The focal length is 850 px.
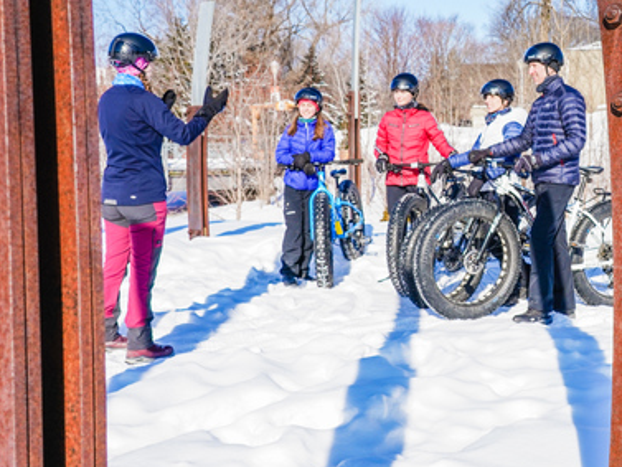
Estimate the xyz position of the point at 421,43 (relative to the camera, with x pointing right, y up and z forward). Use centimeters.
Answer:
(628, 1080, 4764)

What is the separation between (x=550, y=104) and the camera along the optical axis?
5898 millimetres

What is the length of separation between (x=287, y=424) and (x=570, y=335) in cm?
233

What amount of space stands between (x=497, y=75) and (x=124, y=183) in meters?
39.4

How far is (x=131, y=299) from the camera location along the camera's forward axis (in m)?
5.20

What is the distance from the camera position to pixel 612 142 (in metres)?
1.44

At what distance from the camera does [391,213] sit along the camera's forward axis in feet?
26.3

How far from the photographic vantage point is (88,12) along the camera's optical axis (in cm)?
97

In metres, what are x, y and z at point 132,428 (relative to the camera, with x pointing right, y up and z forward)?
(-0.71, -0.78, 3.61)

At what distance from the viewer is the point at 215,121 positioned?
15.9 m

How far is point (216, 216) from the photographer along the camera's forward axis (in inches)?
576

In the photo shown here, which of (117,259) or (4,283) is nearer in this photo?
(4,283)

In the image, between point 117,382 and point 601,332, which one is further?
point 601,332

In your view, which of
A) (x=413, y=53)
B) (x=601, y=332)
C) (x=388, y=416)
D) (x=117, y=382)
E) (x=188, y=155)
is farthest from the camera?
(x=413, y=53)

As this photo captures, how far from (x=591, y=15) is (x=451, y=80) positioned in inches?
452

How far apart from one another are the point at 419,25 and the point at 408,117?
41.6 m

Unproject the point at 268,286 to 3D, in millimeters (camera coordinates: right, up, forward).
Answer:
(-373, -462, 7751)

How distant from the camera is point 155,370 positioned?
15.4ft

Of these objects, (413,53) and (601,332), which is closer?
(601,332)

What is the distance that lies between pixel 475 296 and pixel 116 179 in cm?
315

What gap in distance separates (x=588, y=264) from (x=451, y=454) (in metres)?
4.31

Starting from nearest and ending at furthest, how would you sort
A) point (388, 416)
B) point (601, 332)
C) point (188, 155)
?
point (388, 416) → point (601, 332) → point (188, 155)

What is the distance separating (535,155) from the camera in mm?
5955
